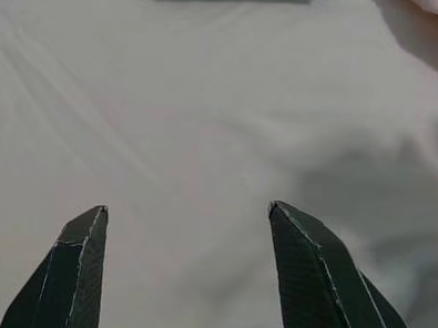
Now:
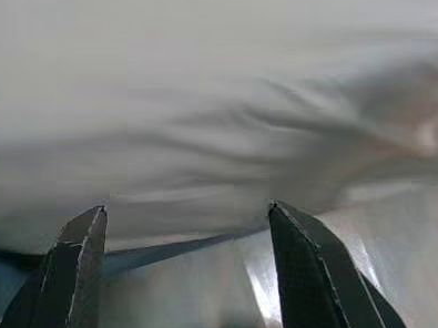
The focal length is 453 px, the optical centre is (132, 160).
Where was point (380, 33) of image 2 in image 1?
[388, 245]
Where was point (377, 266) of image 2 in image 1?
out of view
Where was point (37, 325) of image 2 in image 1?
on the gripper
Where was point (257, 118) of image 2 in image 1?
out of view
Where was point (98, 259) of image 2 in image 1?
on the gripper
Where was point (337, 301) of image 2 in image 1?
on the gripper
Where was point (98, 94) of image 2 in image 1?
out of view
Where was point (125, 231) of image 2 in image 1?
out of view
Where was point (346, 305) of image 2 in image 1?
on the gripper
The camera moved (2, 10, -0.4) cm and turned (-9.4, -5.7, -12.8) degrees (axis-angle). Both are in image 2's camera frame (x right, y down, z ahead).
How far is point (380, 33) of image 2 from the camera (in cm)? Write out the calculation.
In image 1: (388, 245)
Lens distortion: small
Without the rotation = (388, 245) rotated by (9.4, 5.7, 12.8) degrees = (424, 234)
Parallax in y = 234 - 33 = 201 px
Pixels from centre = 234 - 160 = 74 px
Depth = (focal length * move down - pixels from centre * move ahead) / parallax = (453 * 10 - 74 * (-0.4)) / 201 = (4530 - (-29.6)) / 201 = 4559.6 / 201 = 22.7 cm
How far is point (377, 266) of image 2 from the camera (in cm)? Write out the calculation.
In image 1: out of view, so can't triangulate
Depth: about 67.5 cm
